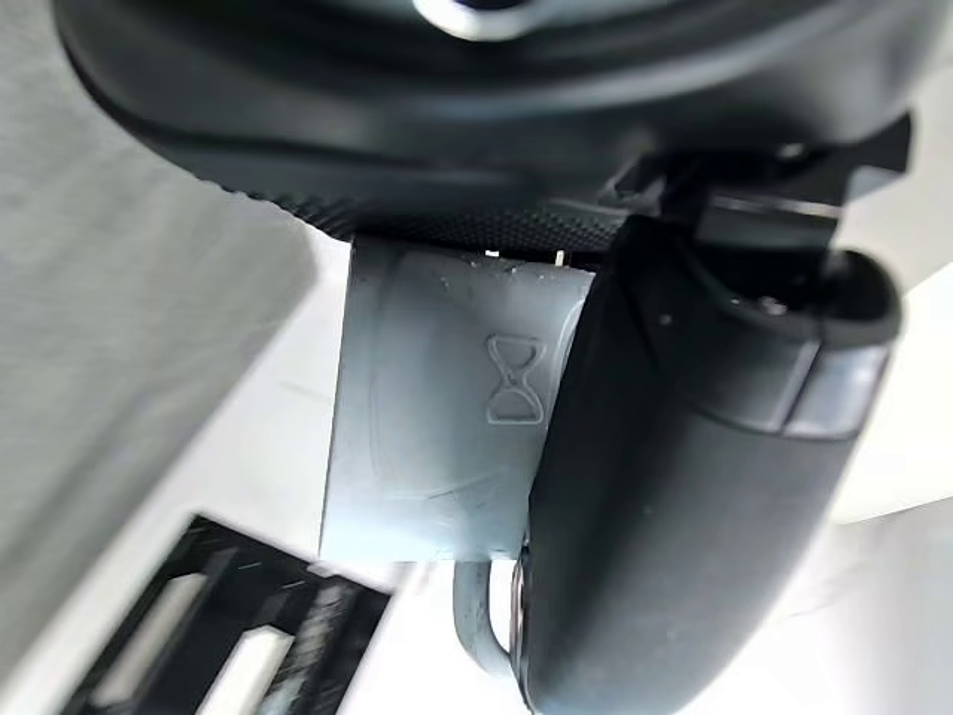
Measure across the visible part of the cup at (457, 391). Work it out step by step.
True size ≈ 5.9 cm
Edge pixels: (438, 557), (473, 253)
Apparent size = √((473 - 438)² + (557 - 253)²) = 306 px
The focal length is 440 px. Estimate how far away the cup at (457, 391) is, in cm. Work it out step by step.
Distance from the camera = focal length · true size / apparent size = 440 · 5.9 / 306 = 8.5 cm
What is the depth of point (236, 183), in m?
0.059
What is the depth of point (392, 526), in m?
0.086
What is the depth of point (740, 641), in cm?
6.2
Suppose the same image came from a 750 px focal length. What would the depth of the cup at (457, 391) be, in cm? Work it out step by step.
Distance from the camera = focal length · true size / apparent size = 750 · 5.9 / 306 = 14.5 cm
